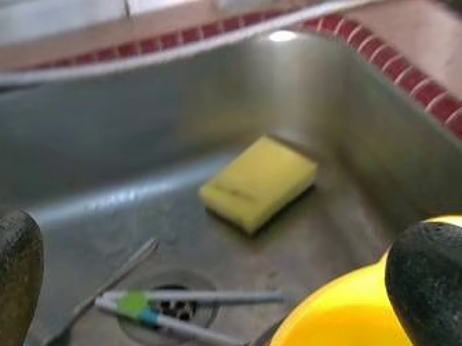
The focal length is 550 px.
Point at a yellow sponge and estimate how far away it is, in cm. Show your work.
Location: (265, 178)
Edges: (219, 216), (296, 152)
Span in the image = sqrt((296 - 219)**2 + (216 - 152)**2) = 100 px
Physical span ~ 9.9 cm
Distance = focal length * physical span / span in the image = 550 * 9.9 / 100 = 54.5 cm
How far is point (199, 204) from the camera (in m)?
0.549
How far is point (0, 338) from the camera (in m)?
0.081
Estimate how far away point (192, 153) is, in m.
0.560
